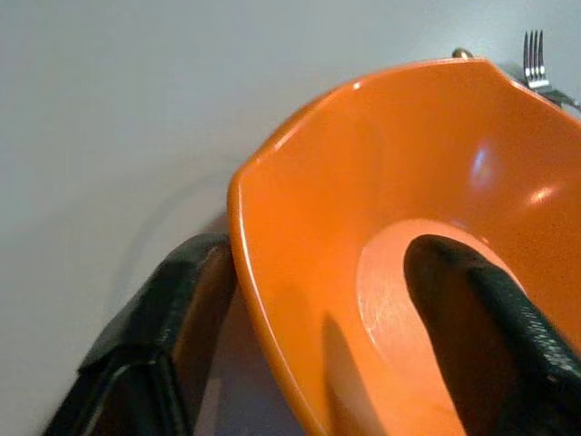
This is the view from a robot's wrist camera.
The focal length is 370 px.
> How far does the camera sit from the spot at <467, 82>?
Maybe 16.6 cm.
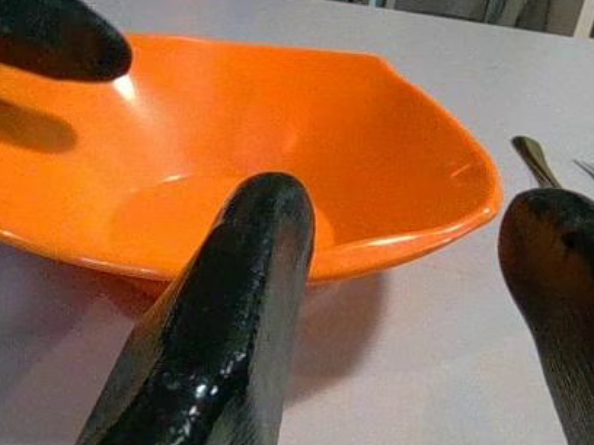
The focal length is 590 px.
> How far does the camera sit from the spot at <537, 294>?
Maybe 8.6 cm.
